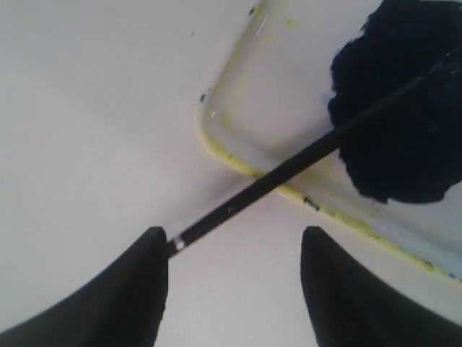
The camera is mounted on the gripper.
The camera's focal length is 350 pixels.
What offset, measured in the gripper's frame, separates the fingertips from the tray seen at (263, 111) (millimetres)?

22 mm to the right, 14 mm up and 145 mm forward.

